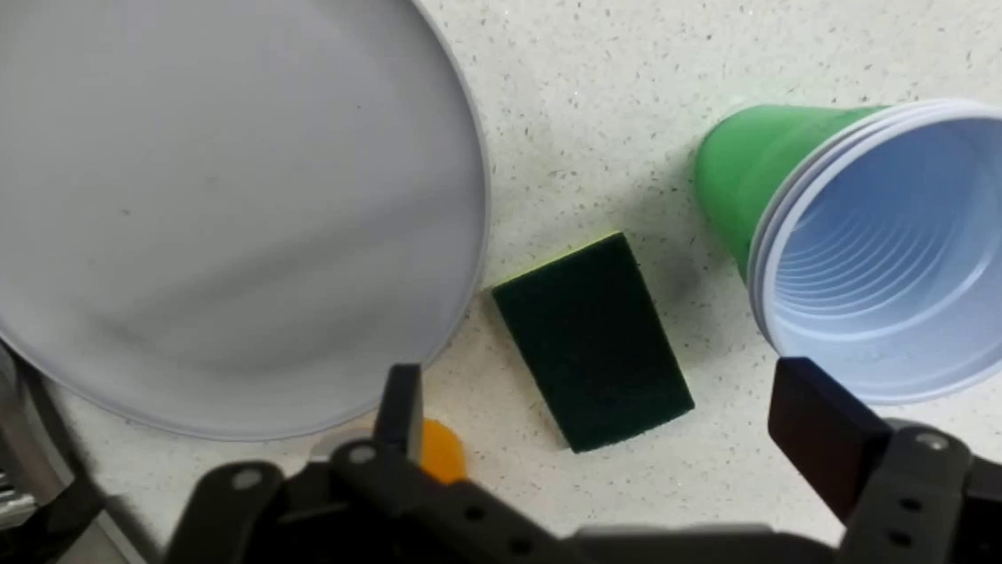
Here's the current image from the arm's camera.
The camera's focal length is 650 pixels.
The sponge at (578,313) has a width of 0.069 m.
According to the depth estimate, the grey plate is 0.306 m from the camera.
